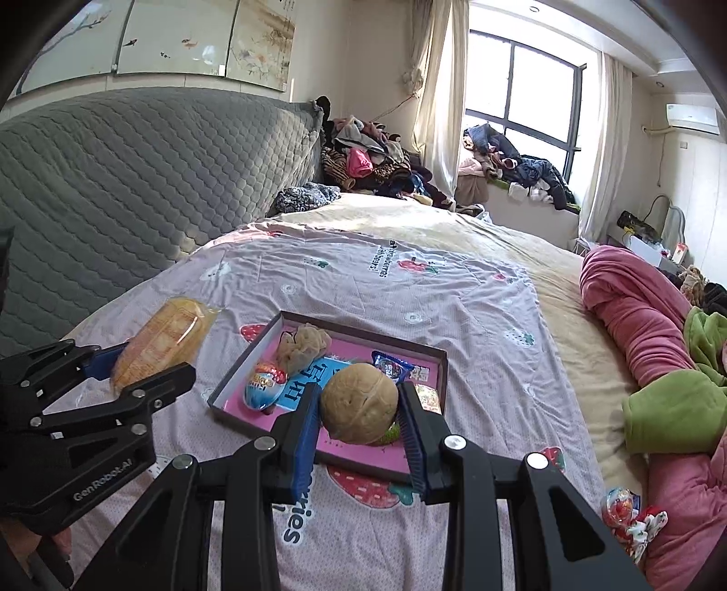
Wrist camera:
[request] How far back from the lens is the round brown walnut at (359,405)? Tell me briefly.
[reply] About 10.2cm.
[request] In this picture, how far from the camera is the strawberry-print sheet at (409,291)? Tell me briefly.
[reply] About 63.0cm from the camera.
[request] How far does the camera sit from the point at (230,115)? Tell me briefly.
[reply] 79.4cm.
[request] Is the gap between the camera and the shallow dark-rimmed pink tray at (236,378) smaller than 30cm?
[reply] no
